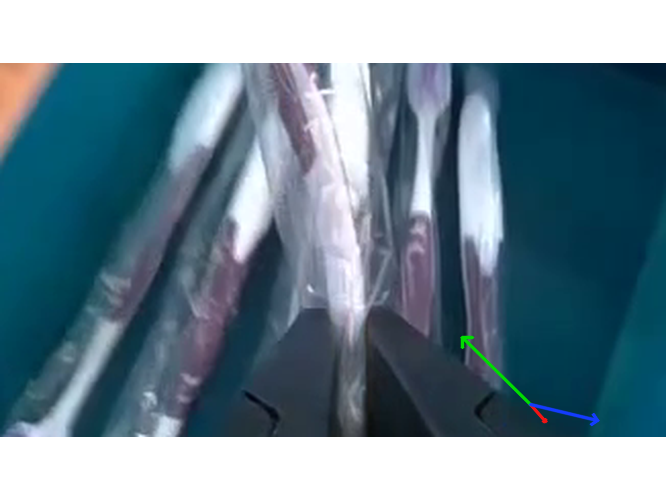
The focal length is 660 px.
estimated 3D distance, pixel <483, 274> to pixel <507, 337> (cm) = 2
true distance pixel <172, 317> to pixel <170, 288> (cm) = 1
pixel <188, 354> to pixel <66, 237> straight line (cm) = 5
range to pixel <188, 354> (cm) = 19
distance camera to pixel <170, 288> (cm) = 20
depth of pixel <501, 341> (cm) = 20
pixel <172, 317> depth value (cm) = 20
